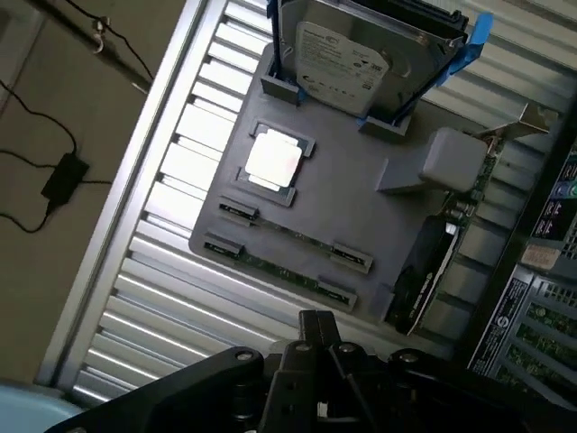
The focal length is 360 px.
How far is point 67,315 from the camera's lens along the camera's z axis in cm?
33.9

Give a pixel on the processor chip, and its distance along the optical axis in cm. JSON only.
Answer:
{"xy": [272, 161], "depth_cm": 31.2}

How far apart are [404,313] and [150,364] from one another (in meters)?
0.245

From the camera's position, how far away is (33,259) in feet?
3.916

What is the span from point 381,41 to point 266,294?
233mm

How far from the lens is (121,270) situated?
0.342 m

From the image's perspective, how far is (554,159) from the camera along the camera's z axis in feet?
1.020

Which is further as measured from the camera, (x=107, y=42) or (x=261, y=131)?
(x=107, y=42)

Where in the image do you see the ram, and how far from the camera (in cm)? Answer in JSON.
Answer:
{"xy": [287, 273], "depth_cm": 32.4}

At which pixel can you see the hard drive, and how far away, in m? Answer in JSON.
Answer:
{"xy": [347, 59], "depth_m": 0.224}

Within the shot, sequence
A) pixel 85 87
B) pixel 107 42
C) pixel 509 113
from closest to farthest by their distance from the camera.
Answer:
pixel 509 113, pixel 107 42, pixel 85 87

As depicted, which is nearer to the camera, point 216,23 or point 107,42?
point 216,23

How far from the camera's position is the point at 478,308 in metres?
0.319

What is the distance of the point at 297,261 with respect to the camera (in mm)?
329

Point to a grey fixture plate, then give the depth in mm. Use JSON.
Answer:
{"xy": [361, 199], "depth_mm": 325}

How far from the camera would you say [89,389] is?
34.4cm

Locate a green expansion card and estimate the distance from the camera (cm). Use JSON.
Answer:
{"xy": [424, 271], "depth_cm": 25.7}

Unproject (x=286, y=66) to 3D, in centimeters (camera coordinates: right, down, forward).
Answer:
(-0.1, -11.9, 27.2)

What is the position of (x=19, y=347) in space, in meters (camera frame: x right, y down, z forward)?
(-0.926, 0.438, 1.210)

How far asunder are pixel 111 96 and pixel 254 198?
1.071 m

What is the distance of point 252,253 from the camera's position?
0.330m

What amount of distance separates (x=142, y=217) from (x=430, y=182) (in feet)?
0.857
